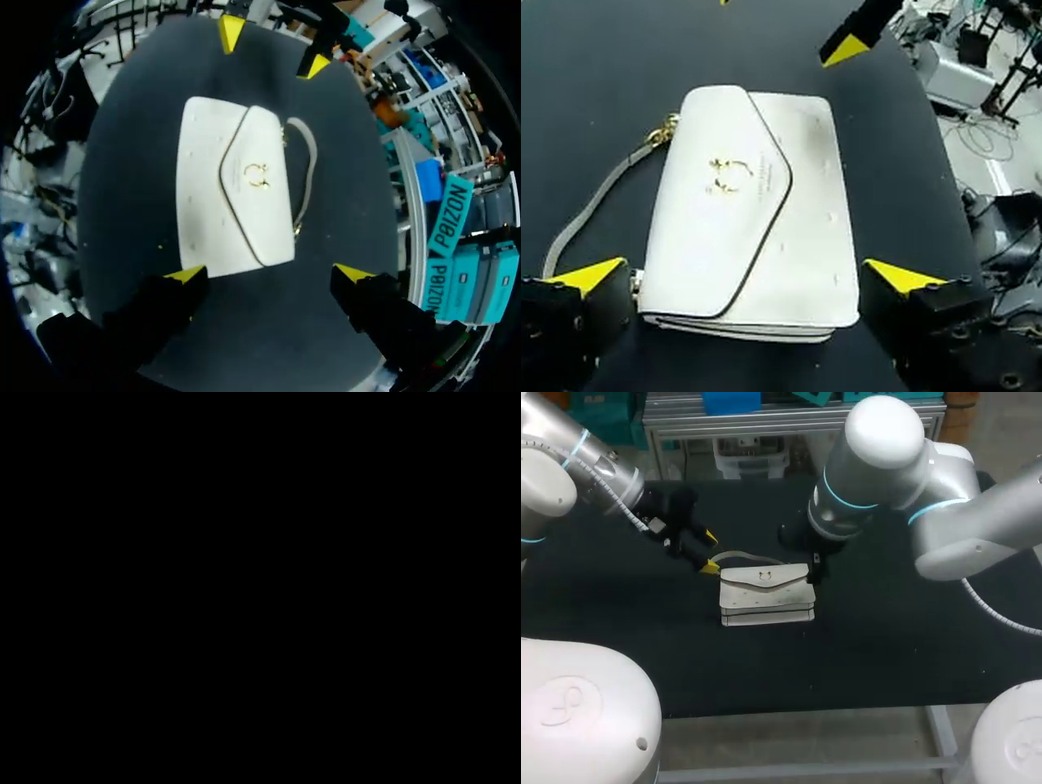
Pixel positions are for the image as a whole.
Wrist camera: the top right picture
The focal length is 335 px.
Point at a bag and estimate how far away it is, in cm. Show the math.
Pixel: (755, 217)
Opposite edges: (655, 201), (851, 227)
Size in pixels = √((851 - 655)² + (227 - 201)²) = 198 px
True size ≈ 13.3 cm
Depth = focal length · true size / size in pixels = 335 · 13.3 / 198 = 22.5 cm
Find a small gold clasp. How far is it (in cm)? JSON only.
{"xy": [731, 173], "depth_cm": 23.1}
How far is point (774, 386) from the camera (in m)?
0.189
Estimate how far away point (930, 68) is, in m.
1.648
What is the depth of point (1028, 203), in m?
0.786
